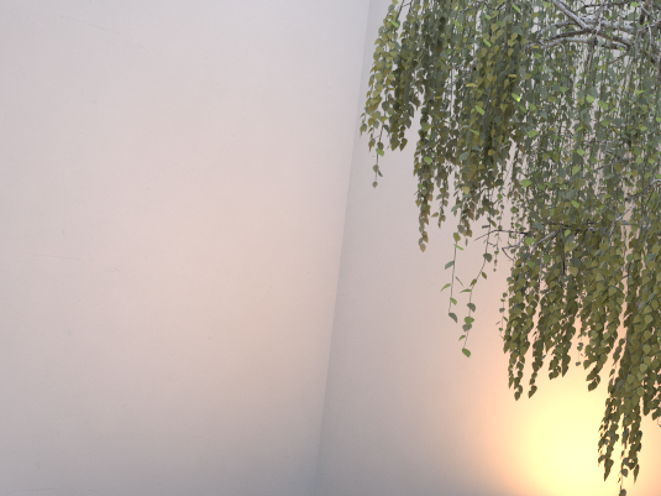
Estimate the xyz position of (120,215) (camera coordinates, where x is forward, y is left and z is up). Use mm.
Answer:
(4725, 775, 106)

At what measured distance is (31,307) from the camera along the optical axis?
4.50 metres

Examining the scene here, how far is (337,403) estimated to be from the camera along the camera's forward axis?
17.6 ft

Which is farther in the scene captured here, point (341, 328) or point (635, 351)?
point (341, 328)

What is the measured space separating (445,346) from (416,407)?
32 cm

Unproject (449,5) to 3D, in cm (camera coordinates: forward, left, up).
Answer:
(318, -32, 70)

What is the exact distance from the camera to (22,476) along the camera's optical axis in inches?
176

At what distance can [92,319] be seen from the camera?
15.3 feet

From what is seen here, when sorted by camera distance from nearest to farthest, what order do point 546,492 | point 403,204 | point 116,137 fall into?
point 546,492, point 116,137, point 403,204

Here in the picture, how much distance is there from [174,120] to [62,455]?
1398mm

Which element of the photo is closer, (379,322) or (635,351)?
(635,351)

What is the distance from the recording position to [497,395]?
15.3 feet

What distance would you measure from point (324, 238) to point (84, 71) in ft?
4.21

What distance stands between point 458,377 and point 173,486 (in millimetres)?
1254

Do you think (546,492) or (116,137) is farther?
(116,137)

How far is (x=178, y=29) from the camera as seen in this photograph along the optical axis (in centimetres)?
488

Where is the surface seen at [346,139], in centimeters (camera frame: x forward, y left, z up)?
(548, -7, 52)

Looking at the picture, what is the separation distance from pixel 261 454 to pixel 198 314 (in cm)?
73

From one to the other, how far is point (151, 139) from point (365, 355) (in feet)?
4.33

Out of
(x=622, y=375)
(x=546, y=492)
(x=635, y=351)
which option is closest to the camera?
(x=635, y=351)

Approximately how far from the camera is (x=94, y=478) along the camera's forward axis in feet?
15.3

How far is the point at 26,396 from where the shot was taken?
449 cm

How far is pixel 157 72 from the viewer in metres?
4.82
